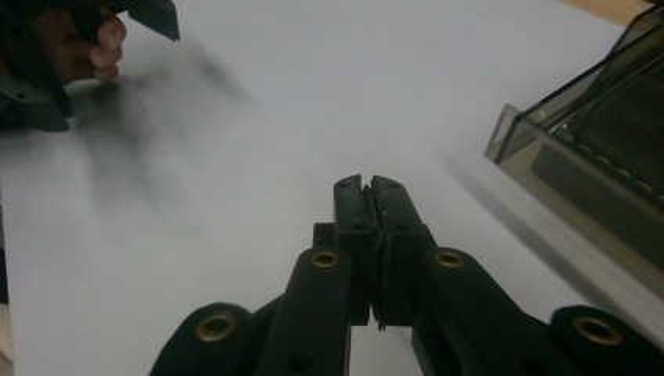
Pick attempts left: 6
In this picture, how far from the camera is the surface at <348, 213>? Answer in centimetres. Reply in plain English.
About 9 cm from the camera.
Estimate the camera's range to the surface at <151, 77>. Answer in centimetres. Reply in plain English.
Approximately 31 cm.
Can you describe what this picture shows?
A black gripper points over a white surface, with a clear plastic container on the right and a hand with other dark equipment at the top left.
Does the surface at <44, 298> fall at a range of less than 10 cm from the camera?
nope
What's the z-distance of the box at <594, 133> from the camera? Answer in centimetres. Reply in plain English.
I'd say 18 cm.
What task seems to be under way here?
Unclear, perhaps tabletop handling
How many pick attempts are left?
There are 6 pick attempts left.
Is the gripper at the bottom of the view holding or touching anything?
Nothing that can be seen
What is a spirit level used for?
A spirit level is used to check whether a surface is perfectly horizontal or vertical.
